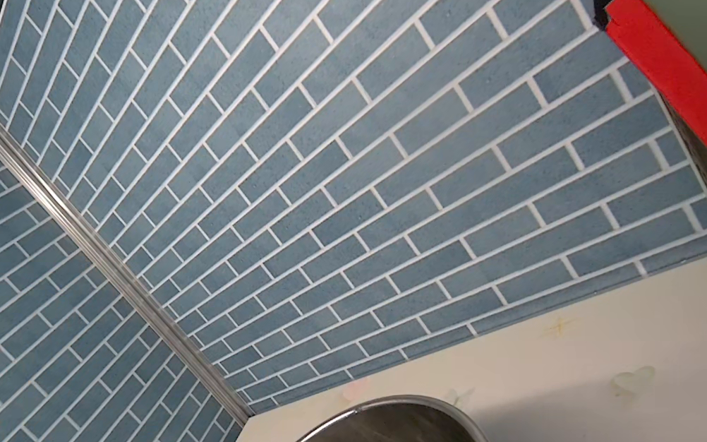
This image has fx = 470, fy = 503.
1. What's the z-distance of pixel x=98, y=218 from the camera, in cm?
90.5
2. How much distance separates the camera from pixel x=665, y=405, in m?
0.470
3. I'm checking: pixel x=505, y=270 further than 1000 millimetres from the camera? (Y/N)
N
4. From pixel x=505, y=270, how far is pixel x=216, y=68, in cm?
49.1
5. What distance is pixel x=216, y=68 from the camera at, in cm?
70.2
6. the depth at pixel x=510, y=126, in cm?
64.2
